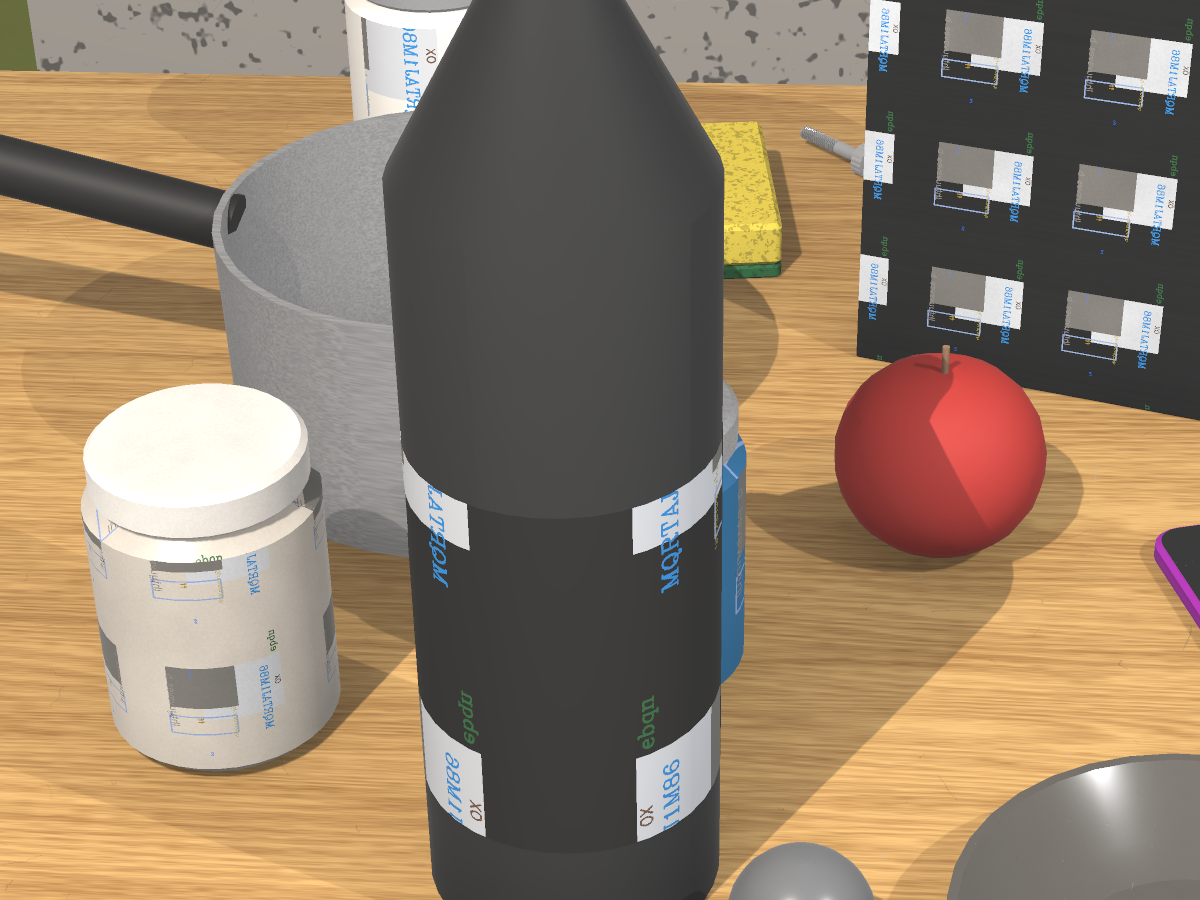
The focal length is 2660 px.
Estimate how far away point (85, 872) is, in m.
0.807
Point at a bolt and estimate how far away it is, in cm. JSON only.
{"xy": [837, 148], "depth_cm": 118.4}
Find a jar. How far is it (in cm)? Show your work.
Position in the image: (211, 576)
Opposite edges: (191, 385), (226, 770)
Size in pixels = √((226 − 191)² + (770 − 385)²) = 387 px
Actual size ≈ 12.2 cm
Distance from the camera = focal length × actual size / size in pixels = 2660 × 12.2 / 387 = 83.9 cm
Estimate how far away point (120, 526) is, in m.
0.802
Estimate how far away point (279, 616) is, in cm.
81.6
